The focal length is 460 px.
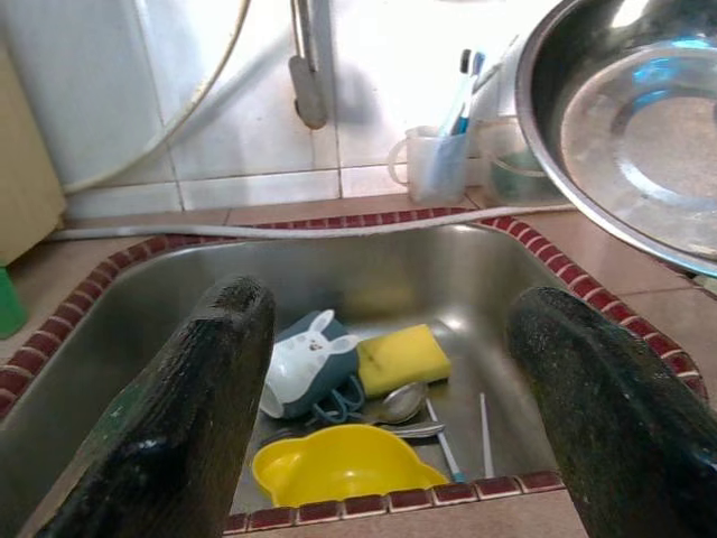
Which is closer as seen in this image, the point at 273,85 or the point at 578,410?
the point at 578,410

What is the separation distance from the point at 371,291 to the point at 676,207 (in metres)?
0.356

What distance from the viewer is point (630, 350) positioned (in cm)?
7.1

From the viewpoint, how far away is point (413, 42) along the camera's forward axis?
1.606ft

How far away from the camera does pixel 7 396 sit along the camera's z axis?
0.272 meters

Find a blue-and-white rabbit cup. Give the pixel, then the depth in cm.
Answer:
(303, 364), 42.9 cm

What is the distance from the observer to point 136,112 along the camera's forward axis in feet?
1.592

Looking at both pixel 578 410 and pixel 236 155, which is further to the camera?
pixel 236 155

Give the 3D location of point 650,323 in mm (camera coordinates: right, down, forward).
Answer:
(196, 36, 300)

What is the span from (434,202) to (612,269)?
8.03 inches

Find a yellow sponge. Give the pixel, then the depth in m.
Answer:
[404,355], 0.488 m

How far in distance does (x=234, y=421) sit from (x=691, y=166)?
0.694 feet

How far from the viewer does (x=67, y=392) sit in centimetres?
31.8

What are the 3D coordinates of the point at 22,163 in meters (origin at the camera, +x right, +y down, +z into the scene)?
(-0.314, -0.100, 0.417)

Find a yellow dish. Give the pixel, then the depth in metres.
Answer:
(337, 464), 0.356 metres

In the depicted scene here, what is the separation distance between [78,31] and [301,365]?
0.401m

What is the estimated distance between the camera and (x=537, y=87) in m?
0.193

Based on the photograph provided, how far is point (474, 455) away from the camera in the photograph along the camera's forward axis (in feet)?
1.305

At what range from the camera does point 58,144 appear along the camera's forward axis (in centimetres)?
48.7
